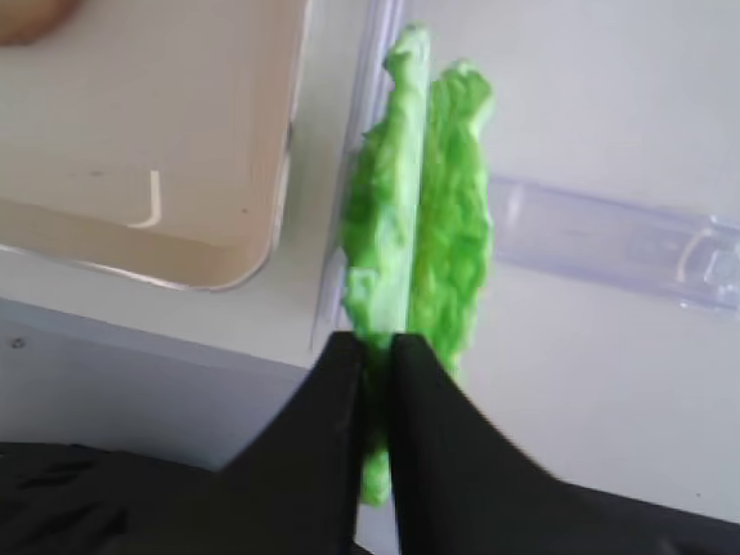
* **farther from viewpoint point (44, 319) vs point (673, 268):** point (44, 319)
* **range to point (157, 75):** 0.24 metres
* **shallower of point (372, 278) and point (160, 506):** point (372, 278)
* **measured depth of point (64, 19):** 0.23 metres
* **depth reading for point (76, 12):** 0.23 metres
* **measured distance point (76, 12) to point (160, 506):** 0.37 metres
